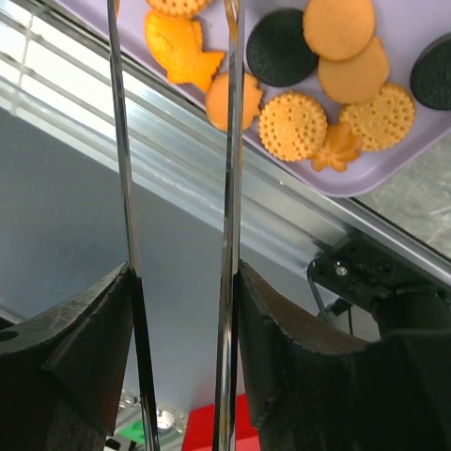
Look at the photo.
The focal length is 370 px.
[request] If you push the tray seen at (x=409, y=23) toward the centre of the photo, on which side of it are you, left or right?
A) right
B) left
[reply] A
[request] From the camera's view, which way, left or right, would the orange cookie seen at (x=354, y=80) need to slide to meet the gripper?
A) right
B) left
[reply] B
